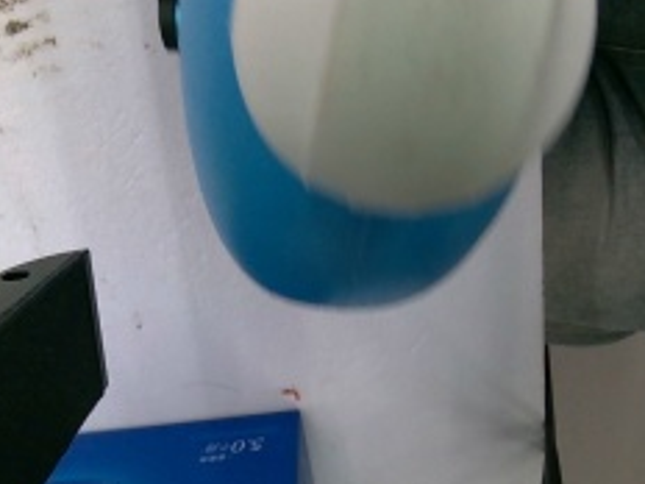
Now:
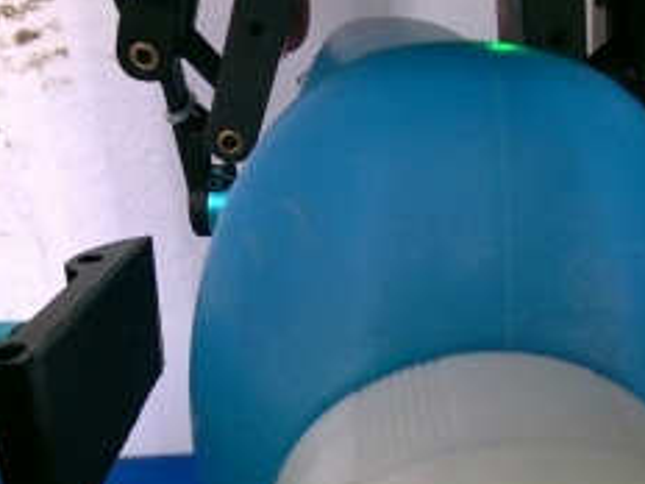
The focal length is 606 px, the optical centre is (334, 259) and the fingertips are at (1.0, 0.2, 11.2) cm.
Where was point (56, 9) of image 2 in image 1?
[45, 1]
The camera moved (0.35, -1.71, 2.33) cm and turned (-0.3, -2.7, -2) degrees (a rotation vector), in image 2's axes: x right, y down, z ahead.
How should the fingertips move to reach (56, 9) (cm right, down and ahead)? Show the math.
Match in image 1: (45, 1)
Lens distortion: small
Without the rotation = (45, 1) rotated by (0.3, 2.7, 2) degrees = (88, -7)
Parallax in x = 88 - 56 = 32 px
Pixels from centre = 88 - 334 = -246 px
Depth = (focal length × move right - pixels from centre × move ahead) / parallax = (606 × 0.35 - (-246) × 2.33) / 32 = (212.1 - (-573.18)) / 32 = 785.28 / 32 = 24.5 cm
Right of the camera = (x - centre x) × depth / focal length = (56 - 334) × 24.5 / 606 = -11.2 cm
Down from the camera = (y - centre y) × depth / focal length = (9 - 259) × 24.5 / 606 = -10.1 cm
From the fingertips = (right, down, depth) - fingertips = (-11.2, -10.1, 24.5) - (1.0, 0.2, 11.2) = (-12.2, -10.3, 13.3) cm
Between the fingers? no
